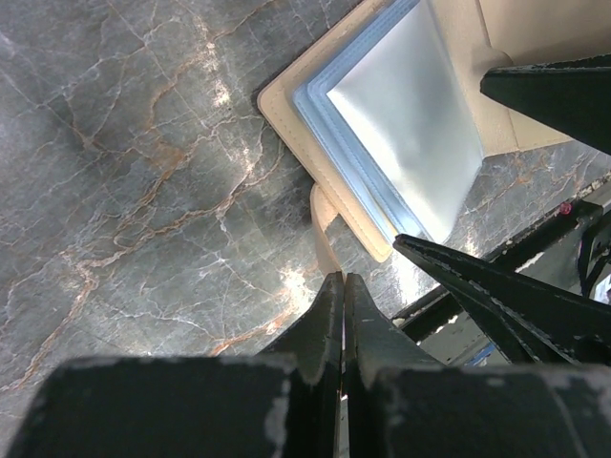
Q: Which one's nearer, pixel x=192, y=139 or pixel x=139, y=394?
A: pixel x=139, y=394
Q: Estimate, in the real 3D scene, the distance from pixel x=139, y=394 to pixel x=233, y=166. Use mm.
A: 128
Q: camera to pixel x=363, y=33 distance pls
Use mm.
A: 155
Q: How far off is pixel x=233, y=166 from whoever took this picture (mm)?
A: 156
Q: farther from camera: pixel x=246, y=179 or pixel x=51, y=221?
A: pixel x=246, y=179
